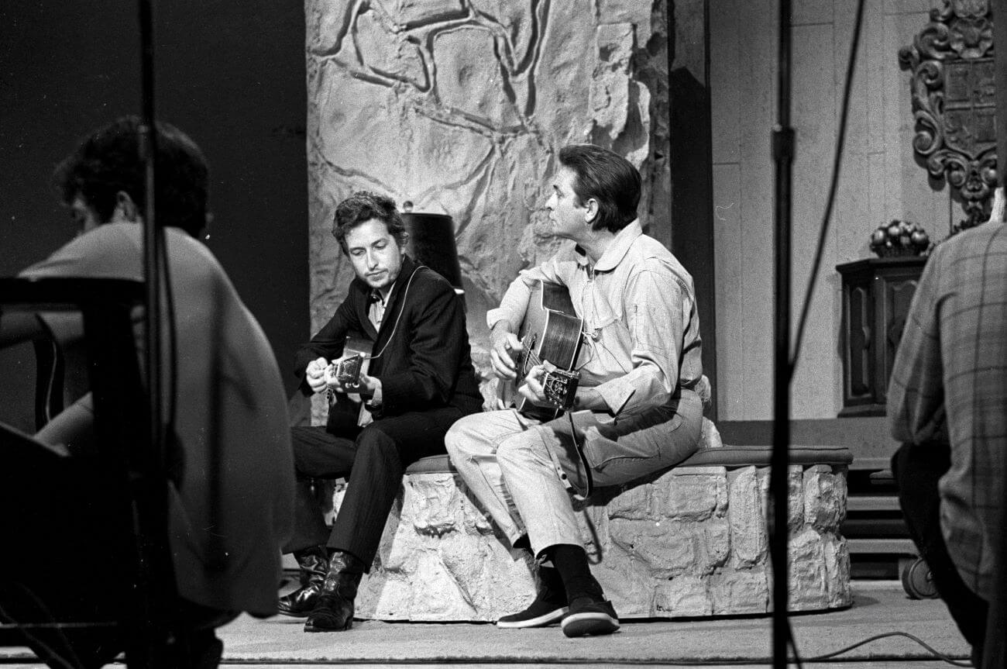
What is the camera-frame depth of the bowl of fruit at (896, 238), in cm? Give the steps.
Edges: (869, 242), (930, 239)
Actual size across the view ≈ 29.5 cm
Apparent size = sqrt((930 - 869)^2 + (242 - 239)^2) = 61 px
Focal length ≈ 2570 px
Depth = focal length * actual size / apparent size = 2570 * 29.5 / 61 = 1242.9 cm
